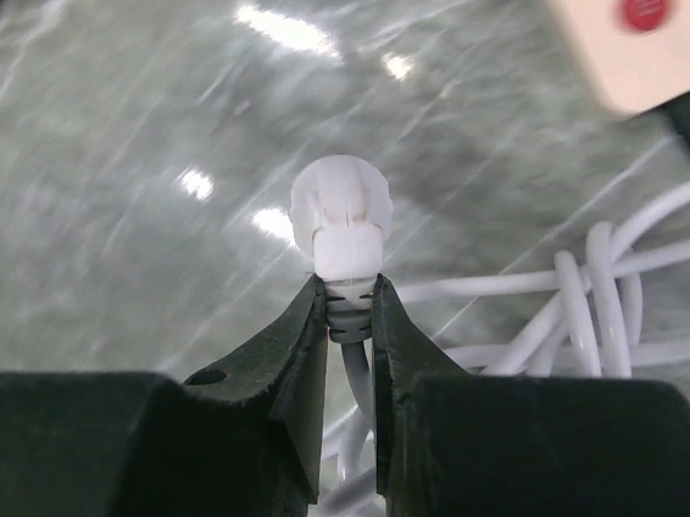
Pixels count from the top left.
From the image, the width of the white plug is estimated at 2.8 cm.
The z-distance from the camera to the beige power strip located at x=646, y=10 is 15.4 cm.
In the real world, the longest dimension of the white plug is about 4.3 cm.
